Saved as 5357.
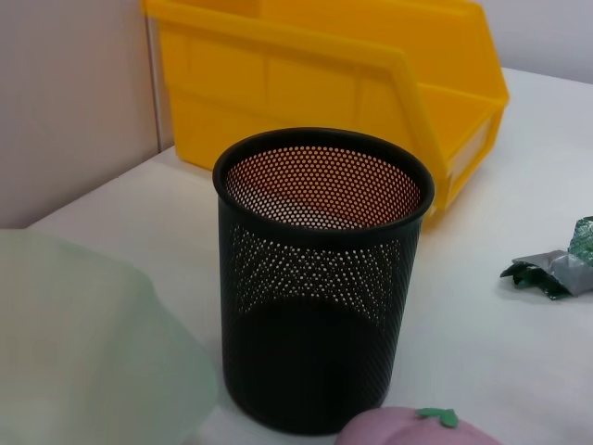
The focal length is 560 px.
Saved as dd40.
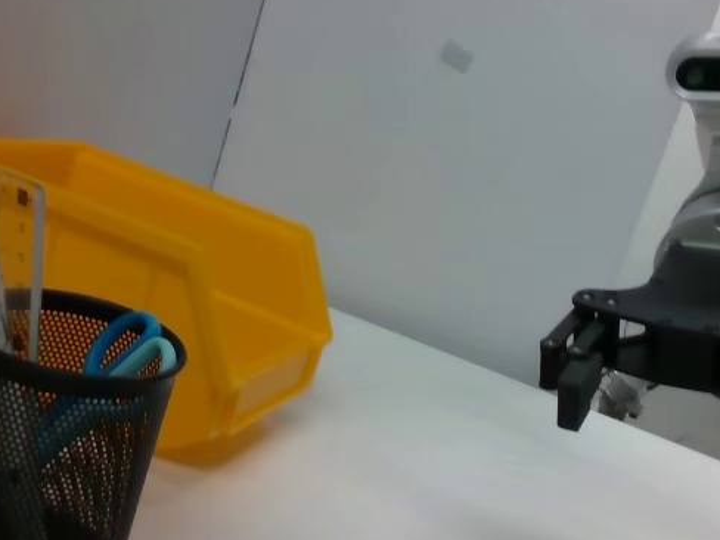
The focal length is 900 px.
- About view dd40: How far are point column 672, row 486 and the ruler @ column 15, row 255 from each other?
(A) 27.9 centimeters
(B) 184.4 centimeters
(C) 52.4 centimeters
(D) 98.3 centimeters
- (C) 52.4 centimeters
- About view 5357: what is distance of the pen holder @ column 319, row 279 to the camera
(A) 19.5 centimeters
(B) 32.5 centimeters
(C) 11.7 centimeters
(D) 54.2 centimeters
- (A) 19.5 centimeters
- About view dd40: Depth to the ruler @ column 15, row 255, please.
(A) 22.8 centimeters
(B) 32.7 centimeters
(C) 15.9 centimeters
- (B) 32.7 centimeters
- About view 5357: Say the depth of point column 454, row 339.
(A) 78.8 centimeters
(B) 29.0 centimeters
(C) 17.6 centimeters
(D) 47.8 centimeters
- (B) 29.0 centimeters
